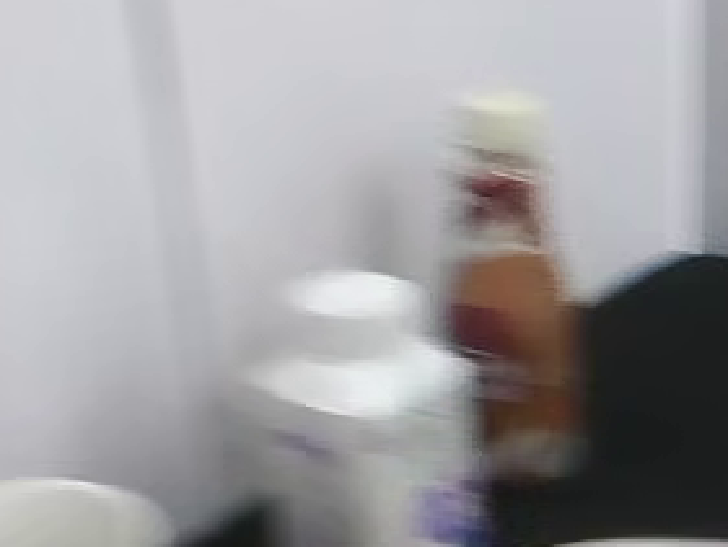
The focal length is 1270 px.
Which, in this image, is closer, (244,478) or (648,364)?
(244,478)

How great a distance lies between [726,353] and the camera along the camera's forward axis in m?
0.66

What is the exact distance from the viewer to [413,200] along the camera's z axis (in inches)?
23.89

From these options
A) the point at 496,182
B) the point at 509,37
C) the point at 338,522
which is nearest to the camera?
the point at 338,522

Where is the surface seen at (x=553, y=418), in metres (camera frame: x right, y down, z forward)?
(0.081, 0.062, 0.540)

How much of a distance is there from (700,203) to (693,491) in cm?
33.0

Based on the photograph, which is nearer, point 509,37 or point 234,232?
point 234,232

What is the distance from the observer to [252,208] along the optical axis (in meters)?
0.52

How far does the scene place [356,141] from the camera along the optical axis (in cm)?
56.8

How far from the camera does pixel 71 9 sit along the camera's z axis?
1.450 ft

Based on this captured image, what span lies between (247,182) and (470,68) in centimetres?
15.8

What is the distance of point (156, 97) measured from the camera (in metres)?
0.48

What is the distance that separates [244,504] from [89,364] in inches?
4.05

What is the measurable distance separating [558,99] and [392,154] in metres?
0.14

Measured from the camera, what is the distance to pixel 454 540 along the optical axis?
0.45m

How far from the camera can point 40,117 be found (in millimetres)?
439

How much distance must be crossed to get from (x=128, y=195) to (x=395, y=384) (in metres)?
0.13

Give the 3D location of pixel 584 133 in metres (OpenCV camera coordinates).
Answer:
(0.124, -0.079, 0.719)

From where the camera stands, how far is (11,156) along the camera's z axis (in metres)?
0.43

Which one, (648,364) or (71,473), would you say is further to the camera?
(648,364)

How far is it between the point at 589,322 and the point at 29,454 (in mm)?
351

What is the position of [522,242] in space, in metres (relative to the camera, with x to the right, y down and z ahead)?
(0.065, -0.013, 0.519)

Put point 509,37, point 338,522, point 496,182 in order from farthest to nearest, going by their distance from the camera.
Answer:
point 509,37
point 496,182
point 338,522
